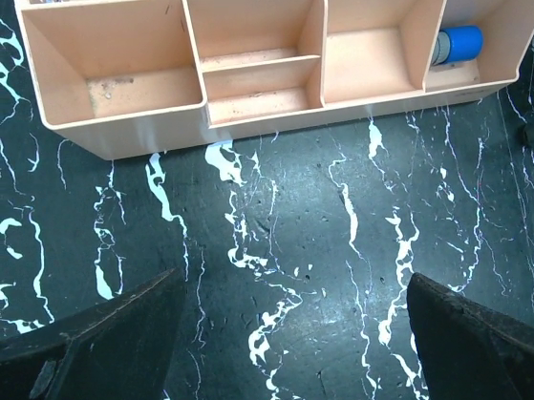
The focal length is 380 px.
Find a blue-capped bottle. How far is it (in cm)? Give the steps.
Location: (457, 43)
Opposite edges: (455, 27), (458, 62)
Span in the image = sqrt((458 - 455)**2 + (62 - 27)**2) = 35 px
Actual span ~ 2.7 cm
Distance from the camera = focal length * actual span / span in the image = 380 * 2.7 / 35 = 29.3 cm
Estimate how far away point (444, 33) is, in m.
0.295
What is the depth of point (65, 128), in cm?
19.4
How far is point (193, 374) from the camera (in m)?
0.288
